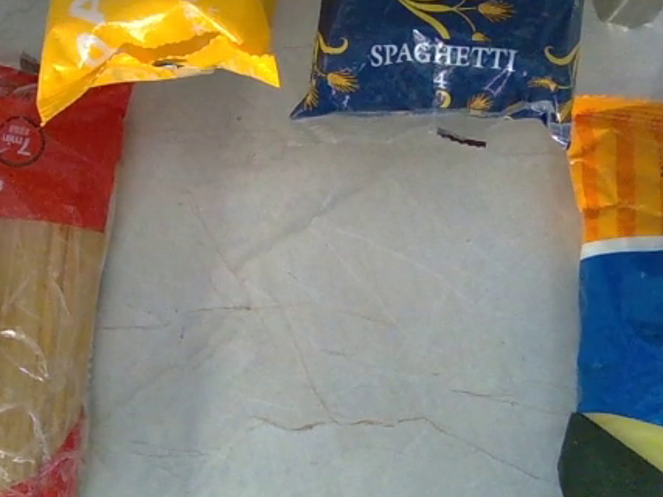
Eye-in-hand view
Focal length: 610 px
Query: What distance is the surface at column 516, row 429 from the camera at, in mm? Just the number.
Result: 245
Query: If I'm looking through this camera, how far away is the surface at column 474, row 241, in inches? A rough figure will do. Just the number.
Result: 10
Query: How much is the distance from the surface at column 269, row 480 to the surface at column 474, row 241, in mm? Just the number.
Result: 127
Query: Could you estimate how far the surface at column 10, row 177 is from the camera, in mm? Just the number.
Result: 236
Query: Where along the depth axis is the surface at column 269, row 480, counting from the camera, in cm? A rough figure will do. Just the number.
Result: 25
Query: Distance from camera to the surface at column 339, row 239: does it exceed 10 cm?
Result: yep
